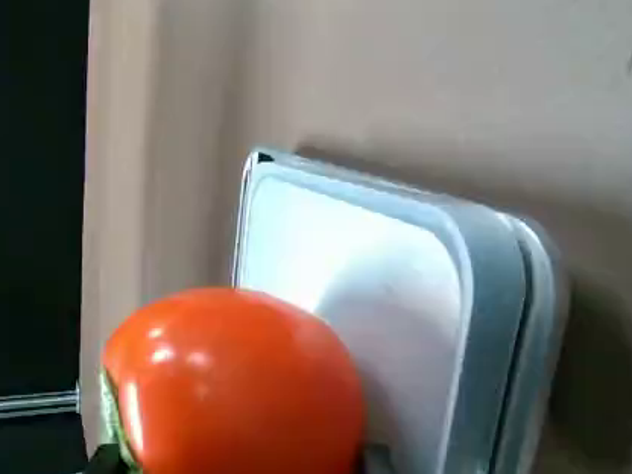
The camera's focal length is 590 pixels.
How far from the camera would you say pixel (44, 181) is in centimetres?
124.2 cm
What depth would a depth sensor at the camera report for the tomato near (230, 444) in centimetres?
12.5 cm
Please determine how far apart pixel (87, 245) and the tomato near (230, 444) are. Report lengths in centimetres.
115.1 cm
